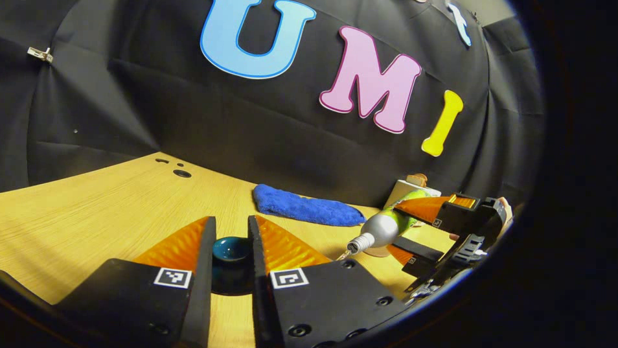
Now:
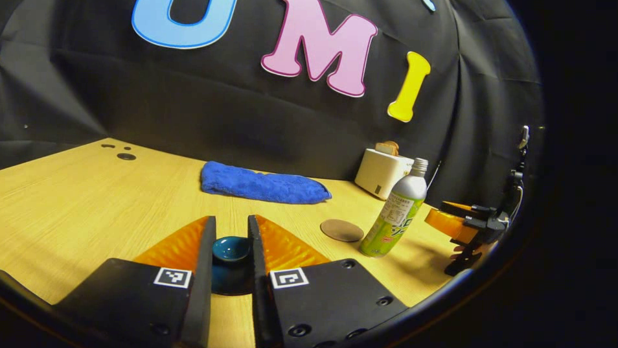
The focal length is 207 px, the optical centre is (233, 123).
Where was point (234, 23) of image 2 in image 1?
[297, 57]
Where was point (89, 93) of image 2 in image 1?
[147, 107]
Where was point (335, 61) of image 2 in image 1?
[382, 100]
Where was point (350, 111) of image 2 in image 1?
[390, 145]
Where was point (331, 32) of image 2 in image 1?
[382, 71]
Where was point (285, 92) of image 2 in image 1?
[336, 127]
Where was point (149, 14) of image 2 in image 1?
[218, 39]
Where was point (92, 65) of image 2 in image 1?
[153, 80]
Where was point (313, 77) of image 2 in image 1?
[363, 114]
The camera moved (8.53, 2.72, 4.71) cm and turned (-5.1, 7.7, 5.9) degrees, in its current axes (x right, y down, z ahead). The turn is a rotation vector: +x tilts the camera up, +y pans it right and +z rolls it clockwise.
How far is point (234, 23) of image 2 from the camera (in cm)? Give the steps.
In image 1: (297, 57)
Lens distortion: too large to triangulate
Depth ≈ 51.1 cm
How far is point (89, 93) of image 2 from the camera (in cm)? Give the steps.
In image 1: (147, 107)
Lens distortion: too large to triangulate
Depth ≈ 53.3 cm
